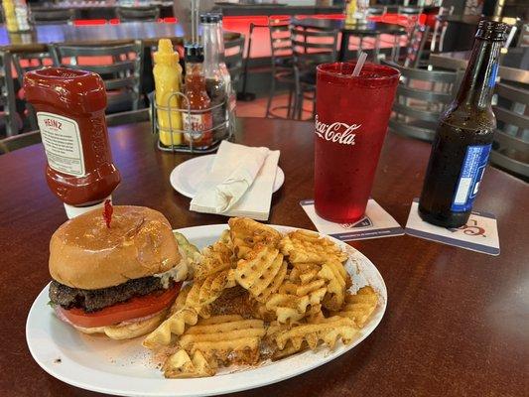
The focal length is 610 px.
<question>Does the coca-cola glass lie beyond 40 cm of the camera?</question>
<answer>yes</answer>
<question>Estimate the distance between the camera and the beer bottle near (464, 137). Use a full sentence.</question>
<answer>The beer bottle near (464, 137) has a depth from the camera of 60.9 cm.</answer>
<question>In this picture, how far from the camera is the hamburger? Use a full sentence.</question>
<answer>The camera sees the hamburger at a depth of 50.9 cm.</answer>
